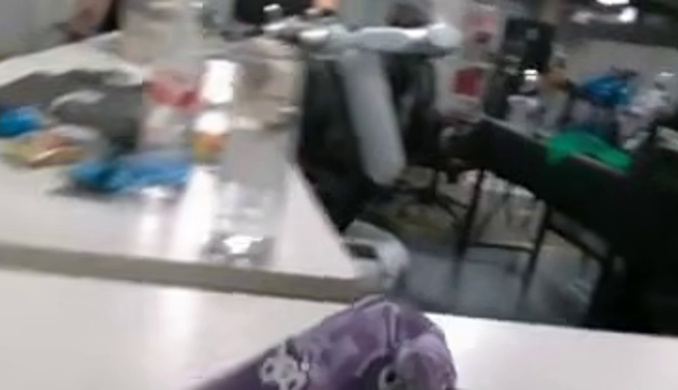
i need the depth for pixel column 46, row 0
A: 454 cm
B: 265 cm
A
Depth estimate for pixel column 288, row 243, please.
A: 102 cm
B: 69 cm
B
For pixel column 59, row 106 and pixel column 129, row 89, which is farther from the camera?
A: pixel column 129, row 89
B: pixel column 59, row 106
A
